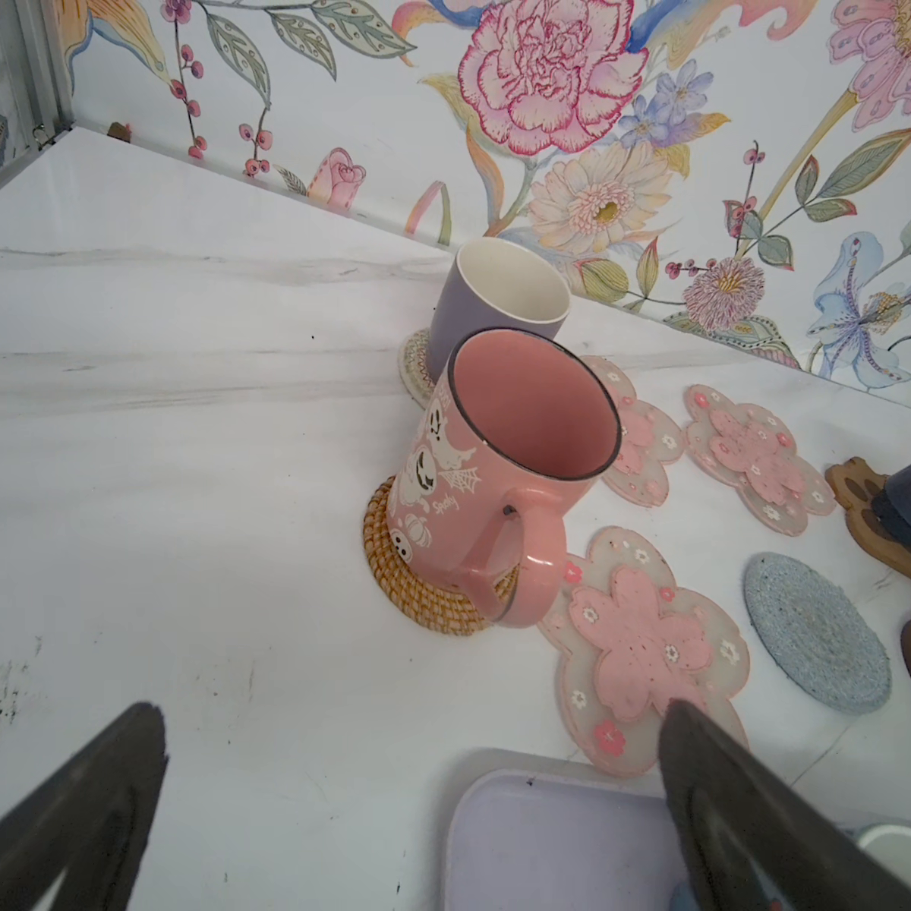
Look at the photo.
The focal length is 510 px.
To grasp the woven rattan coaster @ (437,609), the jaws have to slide right.
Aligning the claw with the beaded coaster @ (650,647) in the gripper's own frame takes 15.2 centimetres to the right and 16.3 centimetres down.
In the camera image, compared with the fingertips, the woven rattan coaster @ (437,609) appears higher.
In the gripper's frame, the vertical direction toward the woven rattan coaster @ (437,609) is down.
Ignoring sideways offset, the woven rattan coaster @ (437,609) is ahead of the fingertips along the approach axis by 15.9 centimetres.
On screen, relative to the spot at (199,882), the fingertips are higher.
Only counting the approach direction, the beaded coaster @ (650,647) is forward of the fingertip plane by 17.0 centimetres.
